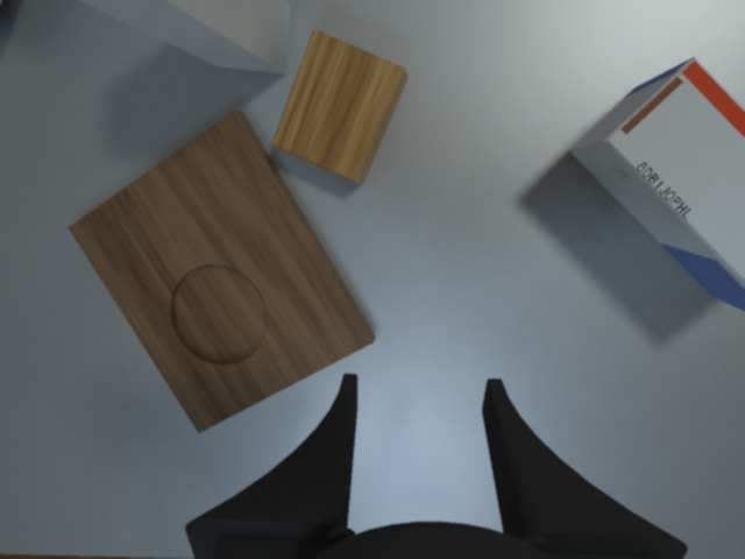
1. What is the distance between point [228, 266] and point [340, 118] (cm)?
7.9
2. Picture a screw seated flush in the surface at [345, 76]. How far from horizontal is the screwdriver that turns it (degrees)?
90
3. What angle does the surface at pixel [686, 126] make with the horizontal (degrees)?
0
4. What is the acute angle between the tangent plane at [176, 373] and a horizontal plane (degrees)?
0
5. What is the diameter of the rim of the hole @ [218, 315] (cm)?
4.6
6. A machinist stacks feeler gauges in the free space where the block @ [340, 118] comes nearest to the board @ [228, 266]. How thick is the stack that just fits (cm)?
0.8
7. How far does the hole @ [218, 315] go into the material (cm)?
0.4
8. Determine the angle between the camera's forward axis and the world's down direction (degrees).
14
